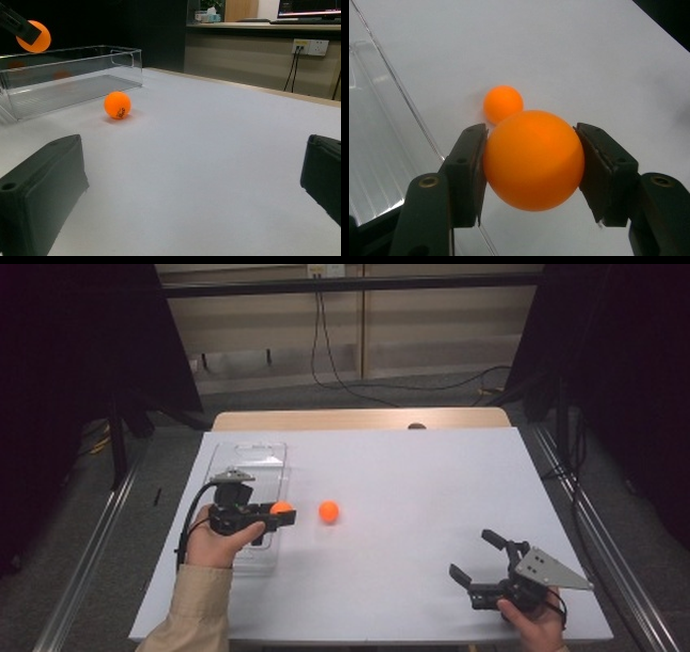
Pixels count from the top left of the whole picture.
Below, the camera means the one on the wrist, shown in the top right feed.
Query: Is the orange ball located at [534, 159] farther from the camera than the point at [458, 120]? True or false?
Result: False
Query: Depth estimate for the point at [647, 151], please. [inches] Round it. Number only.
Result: 12
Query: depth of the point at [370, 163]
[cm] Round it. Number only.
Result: 18
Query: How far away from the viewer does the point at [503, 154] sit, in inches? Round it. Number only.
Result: 3
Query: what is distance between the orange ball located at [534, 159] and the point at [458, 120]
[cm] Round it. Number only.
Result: 17
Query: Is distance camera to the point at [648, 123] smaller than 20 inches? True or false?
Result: True
